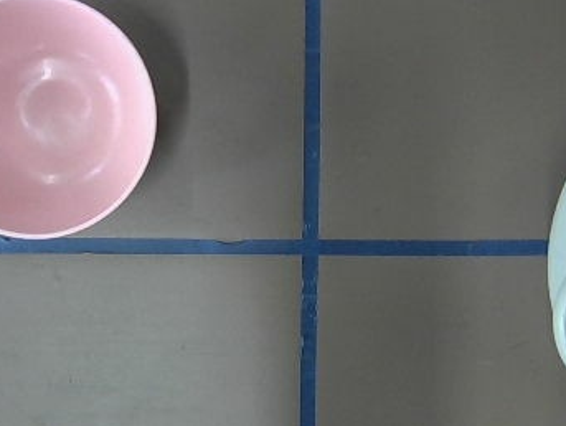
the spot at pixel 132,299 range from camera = 48 cm
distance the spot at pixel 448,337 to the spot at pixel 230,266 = 14 cm
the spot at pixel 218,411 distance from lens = 49 cm
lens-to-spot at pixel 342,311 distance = 48 cm
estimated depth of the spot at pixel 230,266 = 48 cm
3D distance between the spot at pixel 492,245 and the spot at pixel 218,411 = 20 cm
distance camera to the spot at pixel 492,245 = 48 cm
